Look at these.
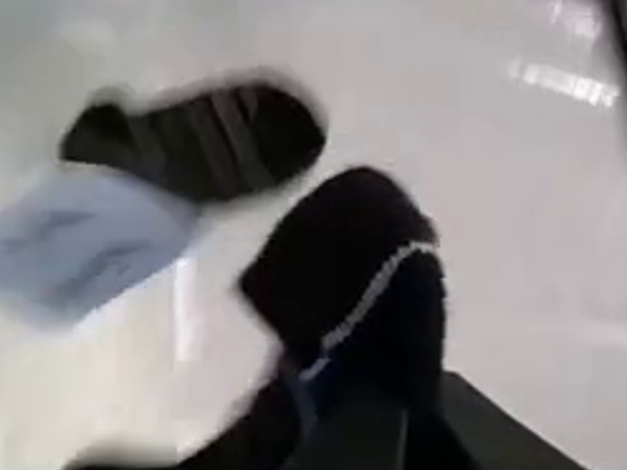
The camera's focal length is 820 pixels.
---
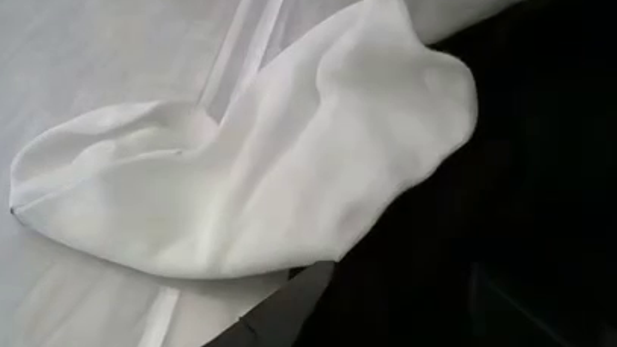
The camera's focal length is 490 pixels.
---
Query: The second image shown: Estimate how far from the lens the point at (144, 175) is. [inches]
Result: 6.9 inches.
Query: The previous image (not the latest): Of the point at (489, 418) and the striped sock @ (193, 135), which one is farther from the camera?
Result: The striped sock @ (193, 135).
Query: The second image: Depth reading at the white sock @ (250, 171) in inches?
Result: 6.6 inches.
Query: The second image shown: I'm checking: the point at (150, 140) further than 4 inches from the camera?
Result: Yes.
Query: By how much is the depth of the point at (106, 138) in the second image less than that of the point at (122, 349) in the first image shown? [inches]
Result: 9.8 inches.
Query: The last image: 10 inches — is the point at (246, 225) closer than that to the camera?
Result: Yes.
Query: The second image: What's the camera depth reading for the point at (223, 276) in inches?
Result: 6.3 inches.
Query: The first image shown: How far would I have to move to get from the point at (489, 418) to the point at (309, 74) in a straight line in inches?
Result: 20.2 inches.
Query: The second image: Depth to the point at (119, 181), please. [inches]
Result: 6.9 inches.
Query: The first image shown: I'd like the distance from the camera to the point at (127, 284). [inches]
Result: 17.8 inches.
